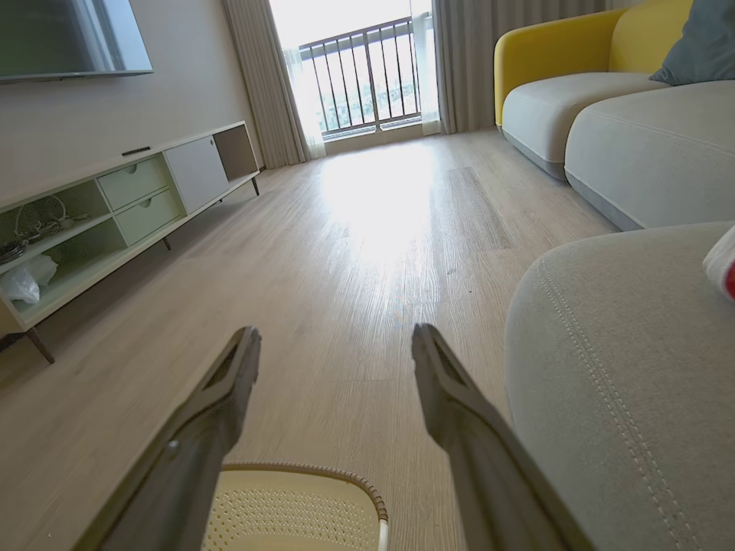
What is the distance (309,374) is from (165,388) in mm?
383

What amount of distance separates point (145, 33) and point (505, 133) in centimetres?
218.9

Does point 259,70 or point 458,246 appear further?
point 259,70

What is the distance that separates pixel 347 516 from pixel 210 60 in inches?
121.54

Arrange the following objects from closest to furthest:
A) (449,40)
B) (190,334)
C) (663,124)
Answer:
1. (663,124)
2. (190,334)
3. (449,40)

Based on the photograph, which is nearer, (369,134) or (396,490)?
(396,490)

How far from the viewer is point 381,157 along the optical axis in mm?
2908

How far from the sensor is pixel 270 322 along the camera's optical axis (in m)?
1.102

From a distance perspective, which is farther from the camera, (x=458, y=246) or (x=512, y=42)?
(x=512, y=42)

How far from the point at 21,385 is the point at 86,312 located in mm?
419

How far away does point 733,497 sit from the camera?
0.673ft

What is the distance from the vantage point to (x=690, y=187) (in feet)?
2.634

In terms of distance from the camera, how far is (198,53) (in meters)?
2.506

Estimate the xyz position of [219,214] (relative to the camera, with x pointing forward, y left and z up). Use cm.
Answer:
(233.0, 94.0, 38.6)

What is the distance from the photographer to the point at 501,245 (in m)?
1.267

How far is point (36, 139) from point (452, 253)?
1.637 m

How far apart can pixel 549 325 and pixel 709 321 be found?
13.1 cm

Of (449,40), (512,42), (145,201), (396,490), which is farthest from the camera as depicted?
(449,40)

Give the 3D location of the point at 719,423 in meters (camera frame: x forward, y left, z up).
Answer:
(0.238, -0.211, -0.089)

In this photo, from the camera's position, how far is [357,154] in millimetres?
3226

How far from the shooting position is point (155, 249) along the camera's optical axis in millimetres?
1945

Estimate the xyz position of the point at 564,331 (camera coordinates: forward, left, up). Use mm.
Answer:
(379, -188, -54)

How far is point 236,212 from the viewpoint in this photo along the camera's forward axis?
91.51 inches
